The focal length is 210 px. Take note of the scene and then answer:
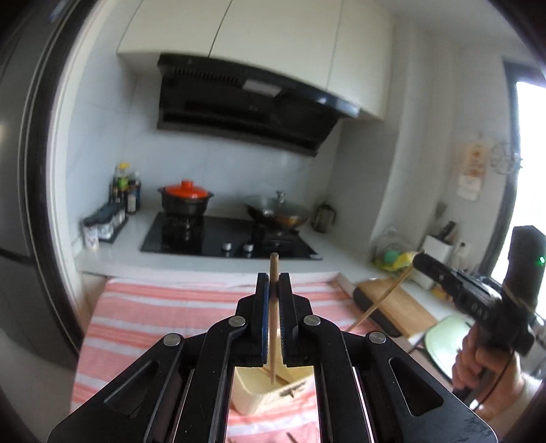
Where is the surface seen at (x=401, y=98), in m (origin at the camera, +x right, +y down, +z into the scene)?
(0.646, -0.633, 0.761)

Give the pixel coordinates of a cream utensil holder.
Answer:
(263, 392)

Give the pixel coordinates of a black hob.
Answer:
(218,239)

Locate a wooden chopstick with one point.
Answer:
[273,317]

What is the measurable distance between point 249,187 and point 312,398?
1.06m

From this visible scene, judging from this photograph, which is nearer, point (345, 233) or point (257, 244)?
point (257, 244)

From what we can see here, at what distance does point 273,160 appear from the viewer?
1.18m

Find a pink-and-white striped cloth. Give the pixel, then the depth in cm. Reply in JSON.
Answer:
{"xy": [154, 324], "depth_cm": 43.8}

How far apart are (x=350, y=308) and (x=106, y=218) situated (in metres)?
0.96

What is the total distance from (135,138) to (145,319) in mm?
907

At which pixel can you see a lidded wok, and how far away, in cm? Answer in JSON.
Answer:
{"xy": [278, 213], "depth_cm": 87.0}

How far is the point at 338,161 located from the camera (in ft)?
4.11

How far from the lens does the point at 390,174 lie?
87.0cm

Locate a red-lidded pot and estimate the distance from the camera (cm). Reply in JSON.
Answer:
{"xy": [186, 199], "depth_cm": 77.3}

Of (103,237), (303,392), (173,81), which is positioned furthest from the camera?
(173,81)

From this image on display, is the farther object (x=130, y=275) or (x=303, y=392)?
(x=130, y=275)

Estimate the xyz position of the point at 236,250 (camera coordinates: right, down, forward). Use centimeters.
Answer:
(-13.9, 9.9, 83.4)

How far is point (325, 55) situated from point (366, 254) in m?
0.97

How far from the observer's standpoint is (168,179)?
1015 millimetres

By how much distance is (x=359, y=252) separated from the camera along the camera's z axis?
103.1cm

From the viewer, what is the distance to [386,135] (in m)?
0.88

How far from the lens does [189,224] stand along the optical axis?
2.780 feet

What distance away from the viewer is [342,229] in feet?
3.85
